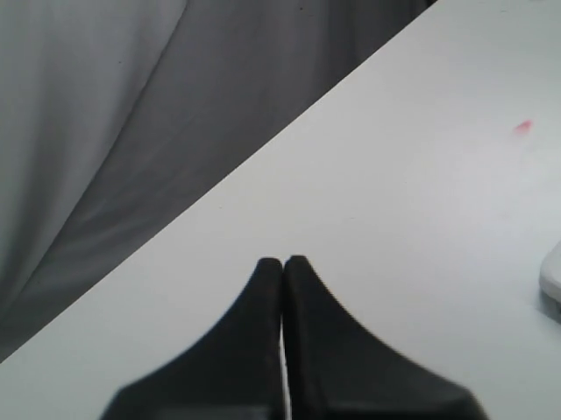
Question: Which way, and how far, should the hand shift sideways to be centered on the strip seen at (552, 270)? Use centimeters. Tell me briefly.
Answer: Estimate: 21.5 centimeters right.

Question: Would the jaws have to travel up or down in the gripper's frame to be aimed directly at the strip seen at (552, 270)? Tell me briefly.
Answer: The gripper should go down.

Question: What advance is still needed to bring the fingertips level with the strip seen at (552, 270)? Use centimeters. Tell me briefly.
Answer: The strip seen at (552, 270): 20.0 centimeters.

